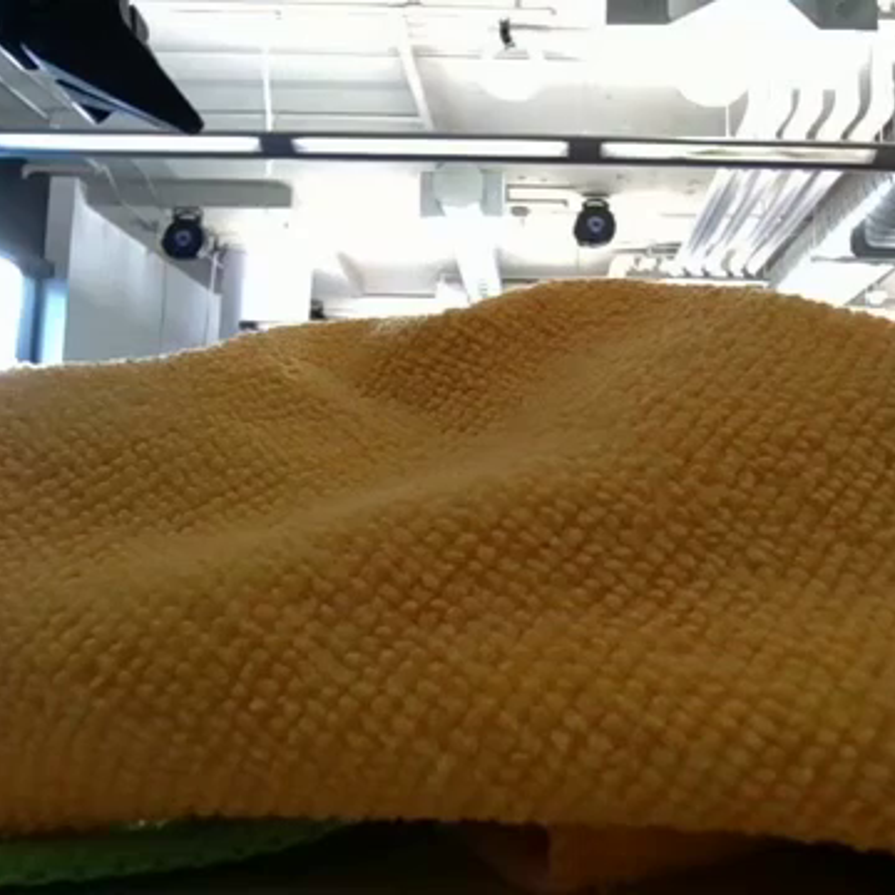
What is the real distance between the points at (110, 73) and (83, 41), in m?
0.020
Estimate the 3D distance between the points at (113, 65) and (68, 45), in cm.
2.0
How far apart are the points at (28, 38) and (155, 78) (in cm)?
5.5
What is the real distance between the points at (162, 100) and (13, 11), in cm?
8.5
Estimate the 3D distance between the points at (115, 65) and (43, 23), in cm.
3.4
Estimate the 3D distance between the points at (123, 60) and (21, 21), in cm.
6.5
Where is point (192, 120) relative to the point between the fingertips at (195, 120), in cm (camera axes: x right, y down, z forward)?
0.0, 0.2, -0.4
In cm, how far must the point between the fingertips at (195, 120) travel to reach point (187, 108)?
0.7
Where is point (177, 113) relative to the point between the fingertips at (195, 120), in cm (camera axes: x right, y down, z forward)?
-0.6, -0.1, -0.7
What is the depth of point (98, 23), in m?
0.407
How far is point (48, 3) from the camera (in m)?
0.383
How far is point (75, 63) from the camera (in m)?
0.401
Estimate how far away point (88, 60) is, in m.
0.403
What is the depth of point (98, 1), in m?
0.400
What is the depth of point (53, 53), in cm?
39.5
